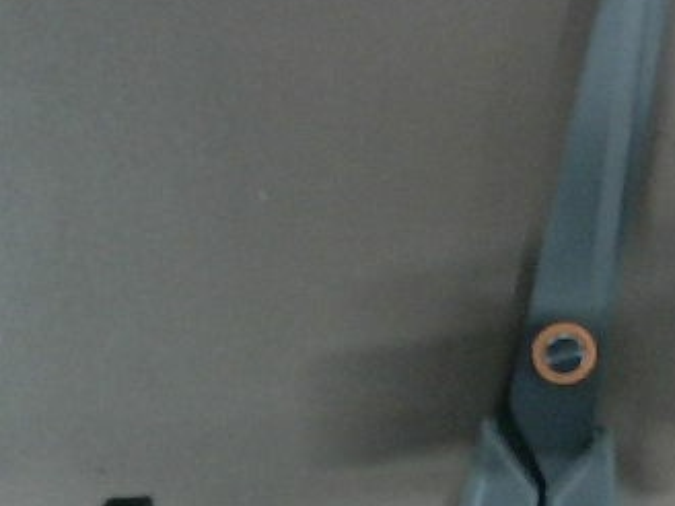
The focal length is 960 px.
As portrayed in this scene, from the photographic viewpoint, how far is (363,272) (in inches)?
6.69

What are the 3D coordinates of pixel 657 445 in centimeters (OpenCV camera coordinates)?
(5.8, 3.5, 17.2)

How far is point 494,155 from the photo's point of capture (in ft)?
0.54

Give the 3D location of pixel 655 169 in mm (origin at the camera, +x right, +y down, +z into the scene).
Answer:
(54, -14, 161)

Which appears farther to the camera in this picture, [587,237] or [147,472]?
[147,472]

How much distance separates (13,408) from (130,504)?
0.06 metres

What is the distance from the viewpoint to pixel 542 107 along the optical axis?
0.16 m

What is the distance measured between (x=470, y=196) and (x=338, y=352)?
1.45 inches

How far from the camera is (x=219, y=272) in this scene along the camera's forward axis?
0.17 m

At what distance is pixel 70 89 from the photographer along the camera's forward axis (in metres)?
0.17

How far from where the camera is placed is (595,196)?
16.0cm

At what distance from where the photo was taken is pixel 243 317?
6.85 inches

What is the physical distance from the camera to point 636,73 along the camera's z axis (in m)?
0.15

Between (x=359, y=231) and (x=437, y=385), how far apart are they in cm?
3.2

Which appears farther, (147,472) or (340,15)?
(147,472)

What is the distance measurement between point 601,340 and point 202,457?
0.08 meters

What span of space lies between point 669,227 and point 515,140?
31 mm

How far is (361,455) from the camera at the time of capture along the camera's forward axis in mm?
178

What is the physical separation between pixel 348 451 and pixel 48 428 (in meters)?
0.06

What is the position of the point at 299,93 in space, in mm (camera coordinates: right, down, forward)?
(-6, -27, 164)
